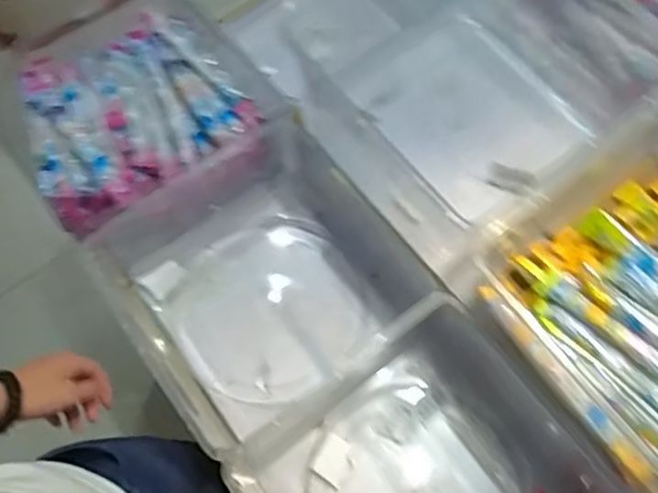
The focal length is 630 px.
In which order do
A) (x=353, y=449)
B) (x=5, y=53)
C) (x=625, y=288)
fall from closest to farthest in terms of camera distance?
(x=625, y=288) < (x=353, y=449) < (x=5, y=53)

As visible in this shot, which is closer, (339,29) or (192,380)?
(192,380)

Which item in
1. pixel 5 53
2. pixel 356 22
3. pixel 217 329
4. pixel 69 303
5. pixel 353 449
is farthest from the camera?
pixel 5 53

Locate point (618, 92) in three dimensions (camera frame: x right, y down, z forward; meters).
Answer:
(0.344, -0.184, 0.745)

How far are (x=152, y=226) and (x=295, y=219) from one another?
7.61 inches

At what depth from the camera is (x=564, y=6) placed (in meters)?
0.774

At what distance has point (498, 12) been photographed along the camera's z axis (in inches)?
31.89

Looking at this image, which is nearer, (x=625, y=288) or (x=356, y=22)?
(x=625, y=288)

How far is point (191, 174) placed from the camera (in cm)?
75.3

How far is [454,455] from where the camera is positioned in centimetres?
73.7

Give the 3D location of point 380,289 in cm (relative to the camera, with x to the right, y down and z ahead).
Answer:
(6.8, 5.6, 81.9)

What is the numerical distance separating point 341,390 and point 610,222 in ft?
1.191

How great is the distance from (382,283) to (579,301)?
0.288m

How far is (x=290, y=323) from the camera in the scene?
82.4 cm

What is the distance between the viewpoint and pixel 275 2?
3.308ft

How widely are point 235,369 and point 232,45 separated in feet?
1.608

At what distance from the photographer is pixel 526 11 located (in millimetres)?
796

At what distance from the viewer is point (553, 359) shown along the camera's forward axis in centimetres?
57.8

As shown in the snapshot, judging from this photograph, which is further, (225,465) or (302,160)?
(302,160)

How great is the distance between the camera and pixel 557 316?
586mm

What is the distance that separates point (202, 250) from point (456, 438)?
0.412 metres

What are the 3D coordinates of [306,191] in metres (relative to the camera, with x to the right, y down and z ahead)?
(-0.031, -0.077, 0.872)

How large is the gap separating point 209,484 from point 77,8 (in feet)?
5.672
